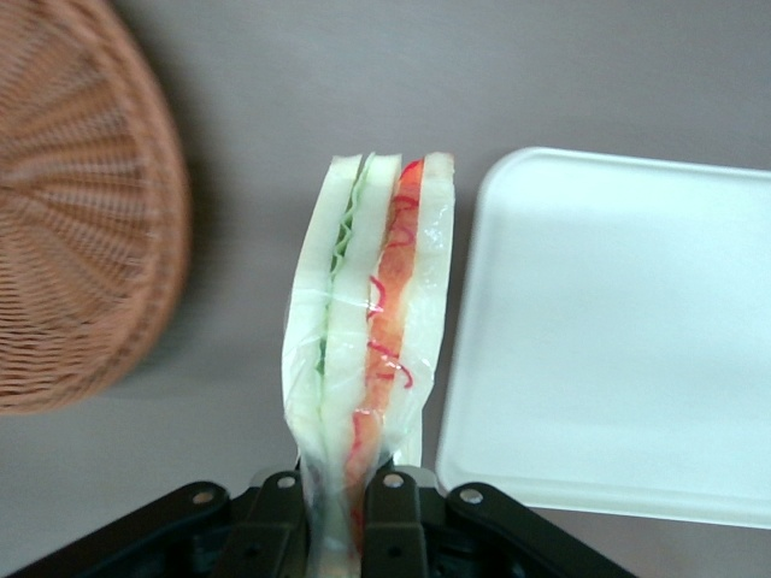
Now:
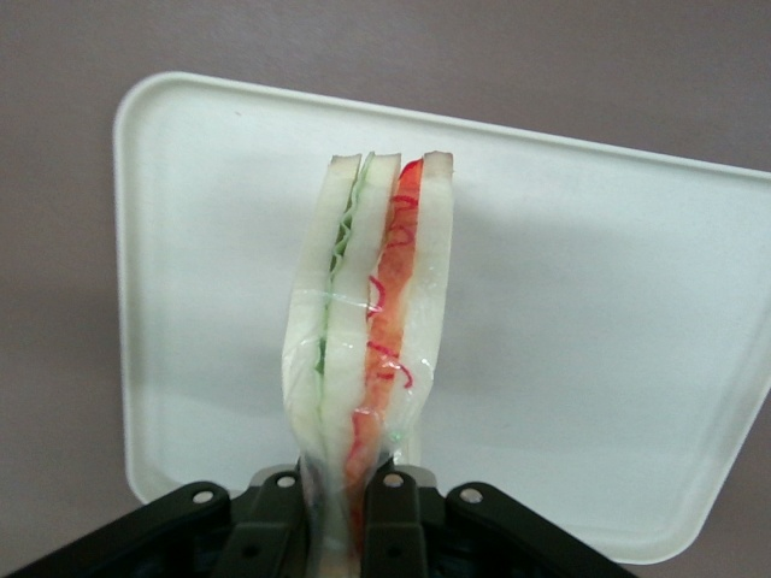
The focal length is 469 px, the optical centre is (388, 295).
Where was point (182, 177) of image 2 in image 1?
[514, 225]
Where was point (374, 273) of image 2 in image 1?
moved
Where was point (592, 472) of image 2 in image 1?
out of view
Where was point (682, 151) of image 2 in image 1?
out of view
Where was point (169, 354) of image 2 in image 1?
[478, 366]
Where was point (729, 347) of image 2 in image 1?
out of view
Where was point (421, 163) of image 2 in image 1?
moved
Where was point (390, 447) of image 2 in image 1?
moved
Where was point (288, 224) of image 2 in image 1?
[594, 258]
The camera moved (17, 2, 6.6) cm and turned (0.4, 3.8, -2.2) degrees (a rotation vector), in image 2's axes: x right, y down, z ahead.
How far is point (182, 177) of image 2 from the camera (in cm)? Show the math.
Same point in image 1: (514, 225)
Lens distortion: small
Without the rotation = (514, 225) rotated by (-0.4, -3.8, 2.2) degrees = (484, 234)
Disparity in x = 484 − 182 = 302 px
Pixels from centre = 484 − 388 = 96 px
Depth = (focal length × move right − pixels from centre × move ahead) ÷ disparity = (469 × 17 − 96 × 6.6) ÷ 302 = (7973 − 633.6) ÷ 302 = 7339.4 ÷ 302 = 24.3 cm
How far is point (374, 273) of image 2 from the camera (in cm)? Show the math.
Same point in image 1: it moved, so can't triangulate
Depth ≈ 14.4 cm
